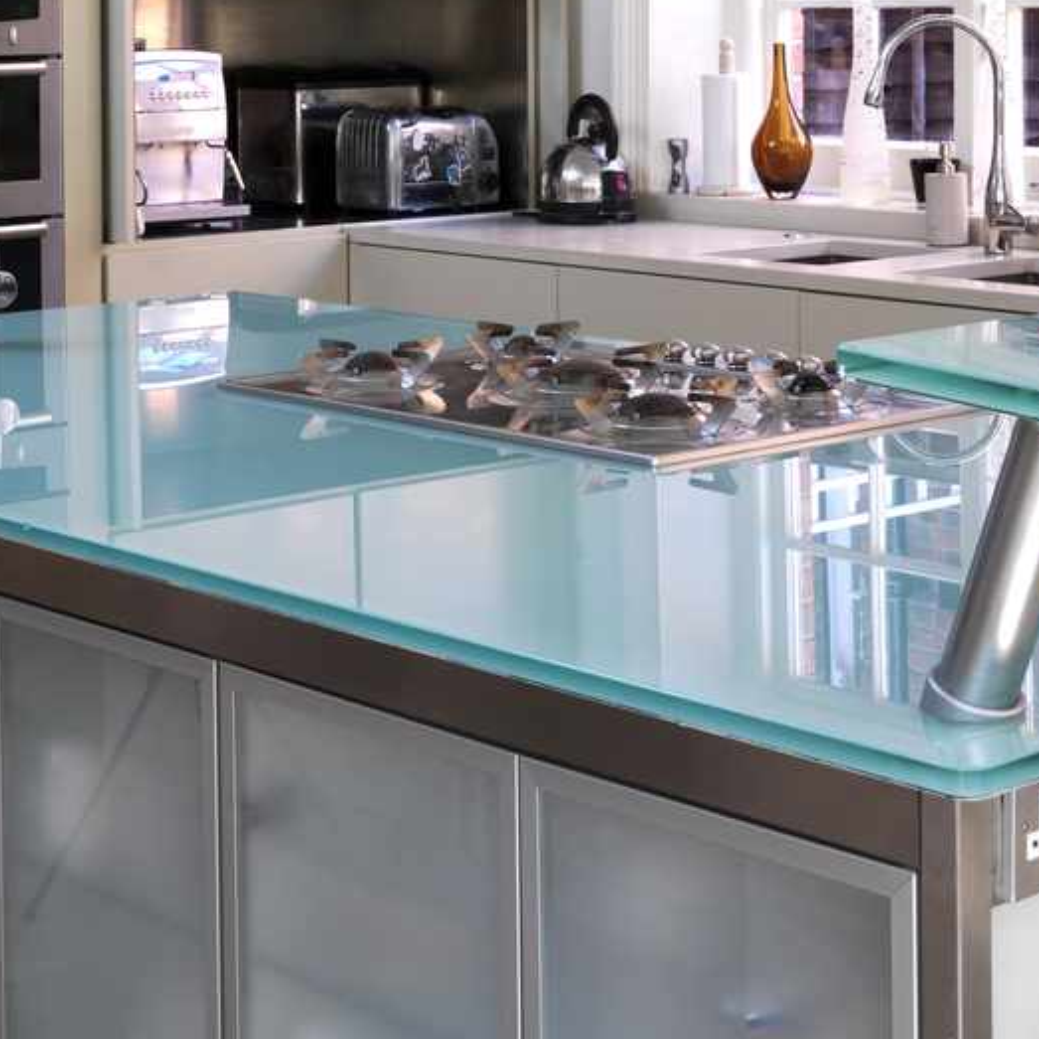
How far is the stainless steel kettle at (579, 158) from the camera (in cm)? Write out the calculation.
Endpoints: (587, 92), (587, 223)
Physical span ≈ 26.3 cm
Span in pixels = 223 - 92 = 131 px
Focal length ≈ 2710 px
Depth = focal length · physical span / span in pixels = 2710 · 26.3 / 131 = 544.1 cm
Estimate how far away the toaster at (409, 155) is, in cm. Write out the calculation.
Endpoints: (335, 161), (502, 161)
Physical span ≈ 33.9 cm
Span in pixels = 502 - 335 = 167 px
Depth = focal length · physical span / span in pixels = 2710 · 33.9 / 167 = 550.1 cm
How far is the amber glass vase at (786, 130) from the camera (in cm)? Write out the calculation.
Endpoints: (771, 50), (806, 184)
Physical span ≈ 26.6 cm
Span in pixels = √((806 - 771)² + (184 - 50)²) = 138 px
Depth = focal length · physical span / span in pixels = 2710 · 26.6 / 138 = 522.4 cm
